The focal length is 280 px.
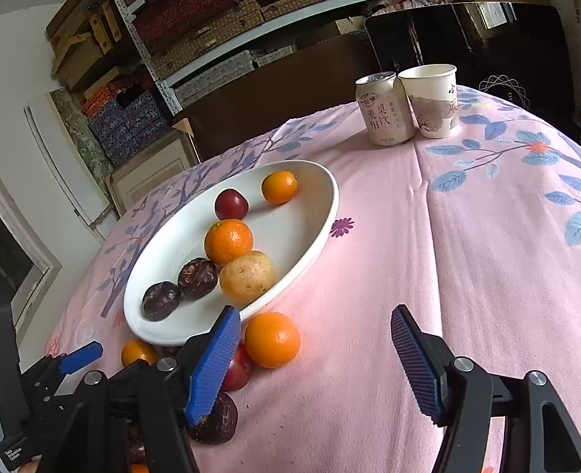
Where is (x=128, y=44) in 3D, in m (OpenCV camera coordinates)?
(-0.908, -1.020, 1.017)

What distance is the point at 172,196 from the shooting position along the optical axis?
54.5cm

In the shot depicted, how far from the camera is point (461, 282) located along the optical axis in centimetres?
15.0

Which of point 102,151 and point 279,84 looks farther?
point 102,151

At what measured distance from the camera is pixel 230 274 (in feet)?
0.62

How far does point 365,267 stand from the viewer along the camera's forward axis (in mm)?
200

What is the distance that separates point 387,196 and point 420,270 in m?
0.10

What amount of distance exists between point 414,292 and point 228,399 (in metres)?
0.14

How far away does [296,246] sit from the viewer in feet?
0.80

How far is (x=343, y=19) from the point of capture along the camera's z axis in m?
0.91

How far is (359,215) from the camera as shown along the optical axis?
0.25 m

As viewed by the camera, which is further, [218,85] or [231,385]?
[218,85]

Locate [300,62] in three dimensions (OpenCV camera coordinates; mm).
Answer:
(24, -691, 942)

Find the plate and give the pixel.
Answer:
(324, 220)

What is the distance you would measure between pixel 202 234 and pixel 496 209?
32.4 centimetres

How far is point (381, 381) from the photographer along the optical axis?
0.431 feet

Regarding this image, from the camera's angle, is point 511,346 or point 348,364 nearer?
point 511,346

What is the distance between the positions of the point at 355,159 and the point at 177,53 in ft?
3.59
